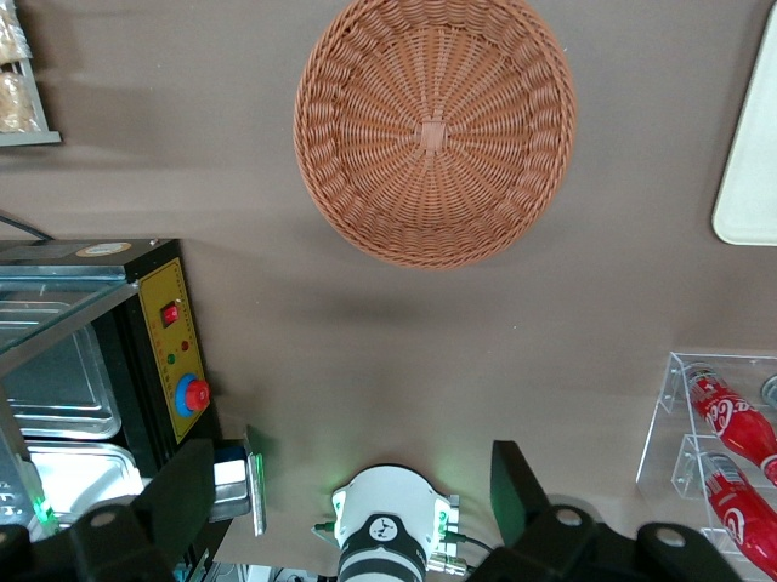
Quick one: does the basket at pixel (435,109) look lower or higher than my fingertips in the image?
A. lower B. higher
B

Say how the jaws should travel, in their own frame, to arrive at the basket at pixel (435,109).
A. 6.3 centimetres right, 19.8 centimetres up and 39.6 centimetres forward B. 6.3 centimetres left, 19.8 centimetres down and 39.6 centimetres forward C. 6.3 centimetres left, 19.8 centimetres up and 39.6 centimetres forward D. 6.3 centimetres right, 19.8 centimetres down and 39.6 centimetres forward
A

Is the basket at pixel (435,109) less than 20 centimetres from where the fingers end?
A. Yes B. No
B

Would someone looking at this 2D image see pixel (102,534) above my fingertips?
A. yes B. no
B

